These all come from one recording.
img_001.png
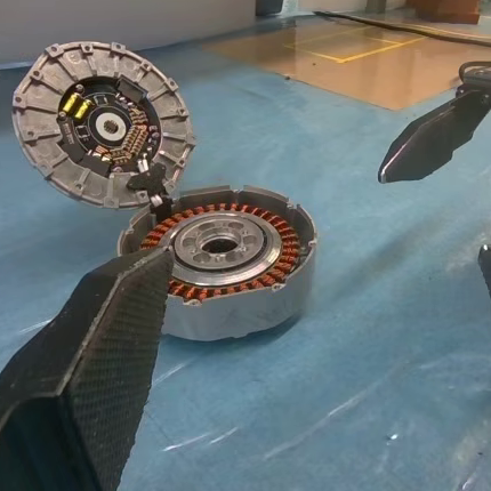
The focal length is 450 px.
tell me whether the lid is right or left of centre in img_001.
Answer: left
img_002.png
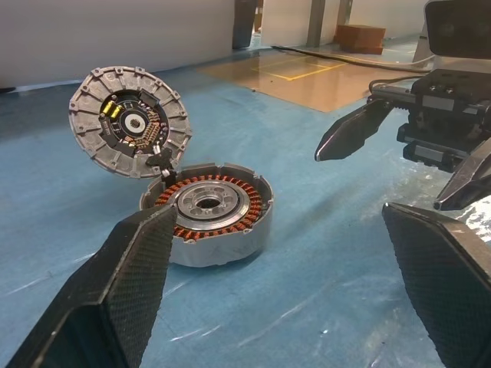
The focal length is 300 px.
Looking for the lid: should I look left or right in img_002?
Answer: left
